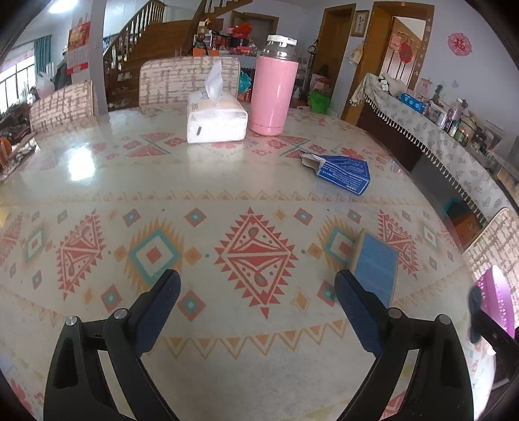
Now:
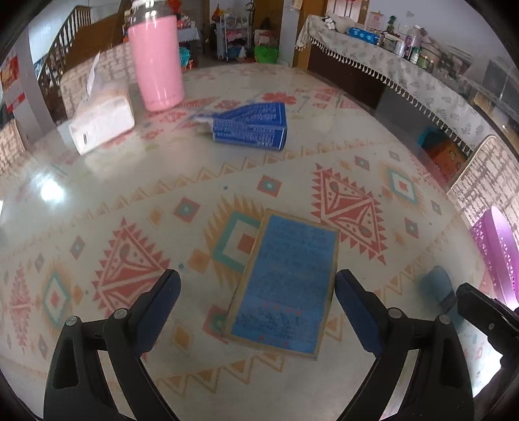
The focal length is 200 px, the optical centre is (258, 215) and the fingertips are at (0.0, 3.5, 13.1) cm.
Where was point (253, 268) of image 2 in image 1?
[357, 262]
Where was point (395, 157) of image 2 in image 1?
[427, 216]
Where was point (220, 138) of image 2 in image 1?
[322, 174]
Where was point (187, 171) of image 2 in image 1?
[299, 190]
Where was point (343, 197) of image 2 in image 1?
[395, 234]
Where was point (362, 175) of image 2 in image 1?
[406, 223]
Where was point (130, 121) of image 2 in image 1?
[242, 134]
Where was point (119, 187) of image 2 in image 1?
[240, 184]
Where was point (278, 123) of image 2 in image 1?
[365, 176]
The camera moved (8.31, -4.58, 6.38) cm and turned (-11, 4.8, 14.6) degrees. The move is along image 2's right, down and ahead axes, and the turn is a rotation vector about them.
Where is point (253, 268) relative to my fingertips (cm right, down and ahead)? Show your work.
Same point in image 1: (357, 262)
Lens distortion: too large to triangulate
Estimated depth ≈ 11.0 cm
Right of the camera = (x - centre x) × depth / focal length = (253 - 258) × 11.0 / 200 = -0.3 cm
Down from the camera = (y - centre y) × depth / focal length = (268 - 215) × 11.0 / 200 = 2.9 cm
Offset = (right, down, depth) - fingertips = (-0.3, 2.9, 11.0) - (0.0, 3.5, 13.1) = (-0.3, -0.6, -2.1) cm
If I closed now, would that point be between the fingertips? maybe
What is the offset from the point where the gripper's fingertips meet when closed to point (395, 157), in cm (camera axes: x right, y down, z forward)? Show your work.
Same point in image 1: (427, 216)
Lens distortion: too large to triangulate
Estimated depth ≈ 21.4 cm
Right of the camera ≈ 18.5 cm
Down from the camera ≈ -7.8 cm
Offset = (right, down, depth) - fingertips = (18.5, -7.8, 21.4) - (0.0, 3.5, 13.1) = (18.5, -11.3, 8.3) cm
If I closed now, would that point be between the fingertips? no
